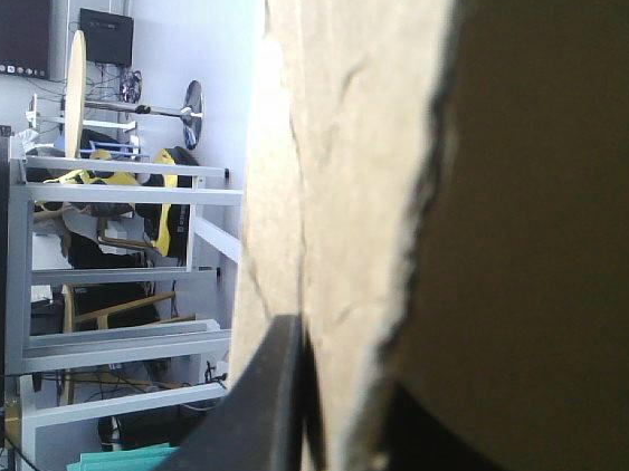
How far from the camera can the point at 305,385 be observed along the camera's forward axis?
96 mm

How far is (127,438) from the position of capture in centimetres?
222.6

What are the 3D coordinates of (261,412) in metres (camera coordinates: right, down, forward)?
(-0.007, 0.025, 0.080)

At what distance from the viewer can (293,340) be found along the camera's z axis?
0.337 ft

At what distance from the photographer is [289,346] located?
100mm

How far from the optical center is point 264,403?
0.083 metres

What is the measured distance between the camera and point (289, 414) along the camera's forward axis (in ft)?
0.266

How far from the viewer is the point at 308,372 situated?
0.100m

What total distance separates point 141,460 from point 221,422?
183.3cm

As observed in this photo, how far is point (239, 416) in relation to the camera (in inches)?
3.12

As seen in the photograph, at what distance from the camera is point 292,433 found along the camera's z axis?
3.10 inches

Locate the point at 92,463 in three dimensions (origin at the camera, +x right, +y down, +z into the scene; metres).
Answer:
(-0.645, 0.663, 1.647)

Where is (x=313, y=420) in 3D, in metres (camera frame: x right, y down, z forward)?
(0.000, 0.032, 0.097)
